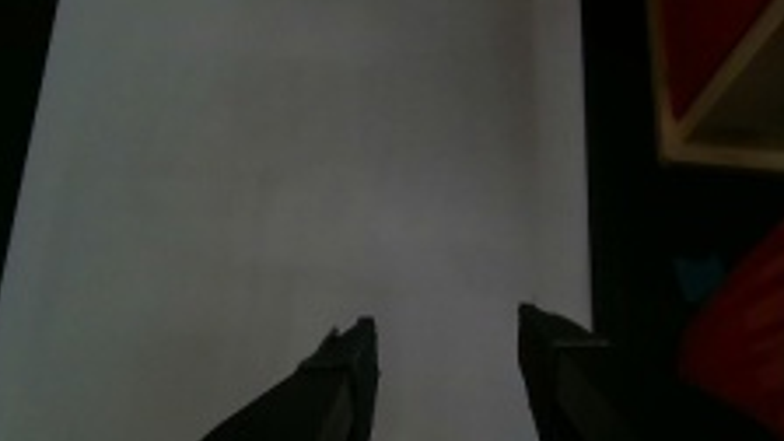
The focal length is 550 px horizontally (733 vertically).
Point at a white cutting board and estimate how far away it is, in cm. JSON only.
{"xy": [264, 127], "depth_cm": 27.2}
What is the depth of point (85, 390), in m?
0.240
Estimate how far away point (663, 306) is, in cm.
27.0
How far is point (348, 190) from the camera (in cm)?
26.9
